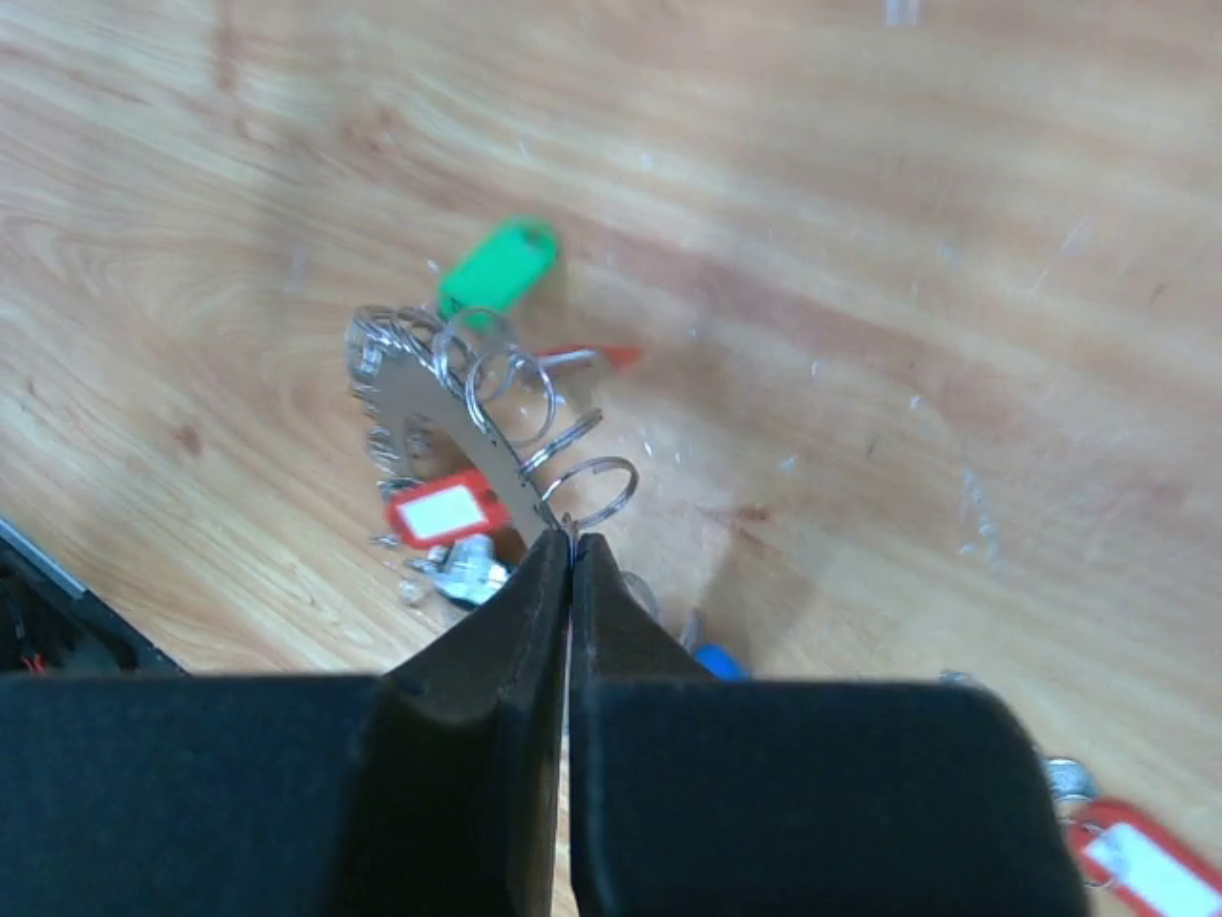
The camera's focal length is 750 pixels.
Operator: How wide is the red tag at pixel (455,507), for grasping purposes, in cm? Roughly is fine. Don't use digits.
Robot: Two centimetres.
